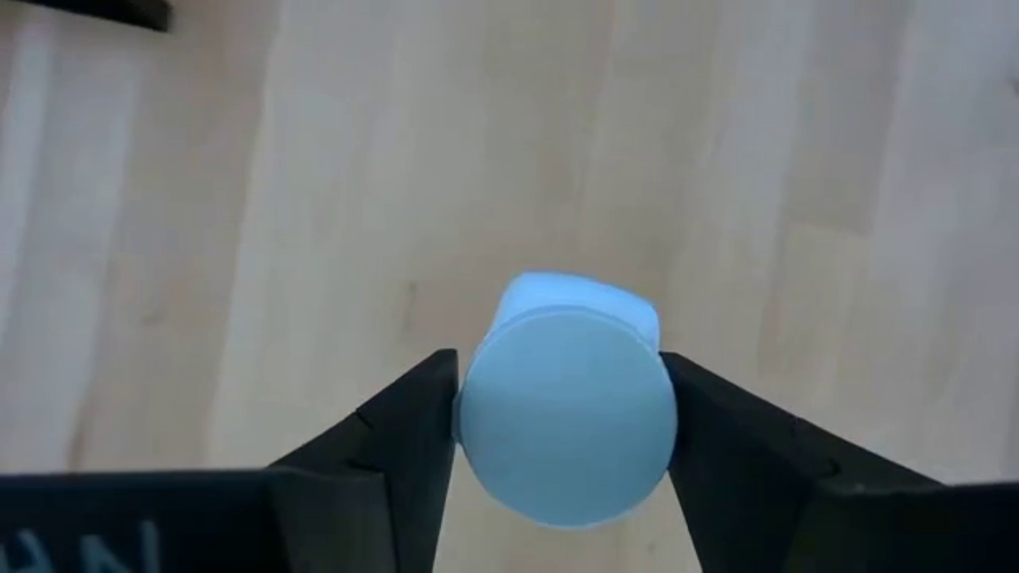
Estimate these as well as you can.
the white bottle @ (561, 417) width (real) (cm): 4
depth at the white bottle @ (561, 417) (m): 0.09
